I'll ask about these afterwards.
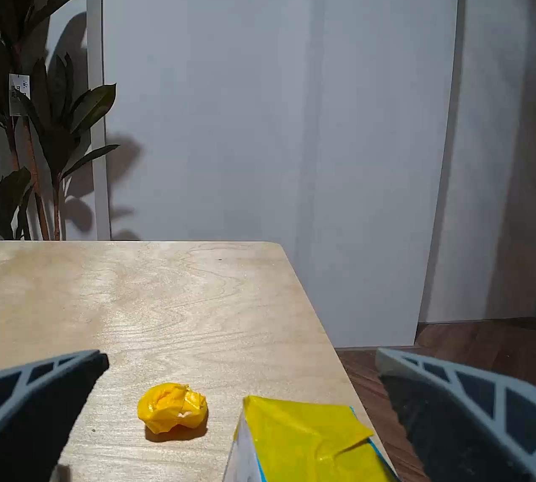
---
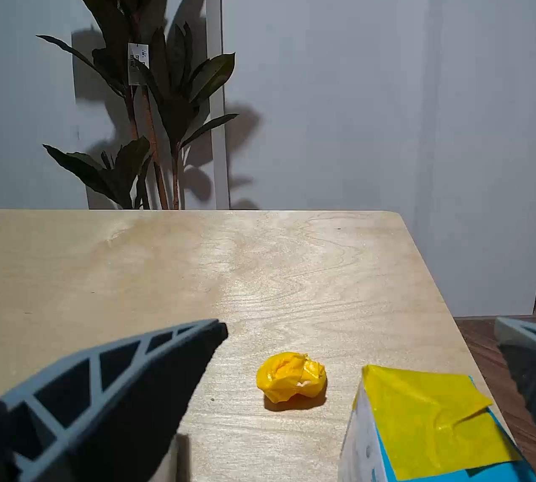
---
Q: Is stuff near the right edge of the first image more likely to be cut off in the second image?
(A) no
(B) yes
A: (B)
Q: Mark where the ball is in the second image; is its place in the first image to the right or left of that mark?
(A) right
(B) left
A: (B)
